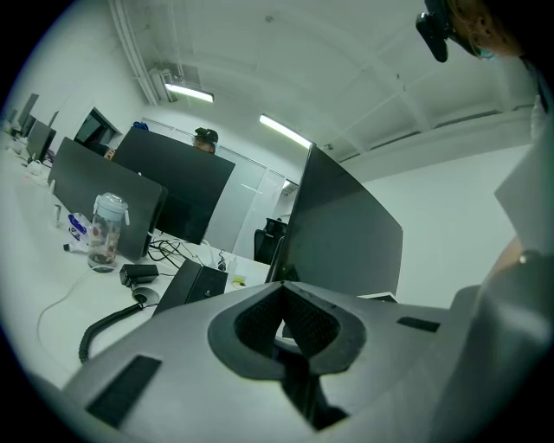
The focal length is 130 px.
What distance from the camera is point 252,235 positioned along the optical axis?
270.9cm

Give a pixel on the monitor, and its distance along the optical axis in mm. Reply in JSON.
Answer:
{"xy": [347, 234], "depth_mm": 286}

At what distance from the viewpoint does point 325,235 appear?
25.4cm

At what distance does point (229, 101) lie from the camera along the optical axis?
2.533 metres

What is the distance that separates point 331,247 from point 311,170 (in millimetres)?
168

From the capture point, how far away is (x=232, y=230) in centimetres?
258.4

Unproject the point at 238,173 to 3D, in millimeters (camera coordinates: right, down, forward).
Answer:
(-878, -949, 2667)

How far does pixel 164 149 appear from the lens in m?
0.415

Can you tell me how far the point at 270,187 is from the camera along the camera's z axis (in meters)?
2.872

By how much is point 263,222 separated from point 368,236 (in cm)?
253.3

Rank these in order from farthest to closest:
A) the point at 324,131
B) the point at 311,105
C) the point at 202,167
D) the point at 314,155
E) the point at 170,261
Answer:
the point at 324,131 → the point at 311,105 → the point at 202,167 → the point at 170,261 → the point at 314,155

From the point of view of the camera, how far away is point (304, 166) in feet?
10.461

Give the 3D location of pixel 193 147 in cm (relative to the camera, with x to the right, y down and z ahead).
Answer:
(-36.5, -29.8, 45.8)

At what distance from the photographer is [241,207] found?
8.713ft

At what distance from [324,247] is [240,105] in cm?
387.1

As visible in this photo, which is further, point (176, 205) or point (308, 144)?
point (308, 144)

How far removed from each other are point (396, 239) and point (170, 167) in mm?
975

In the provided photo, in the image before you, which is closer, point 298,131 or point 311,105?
point 311,105
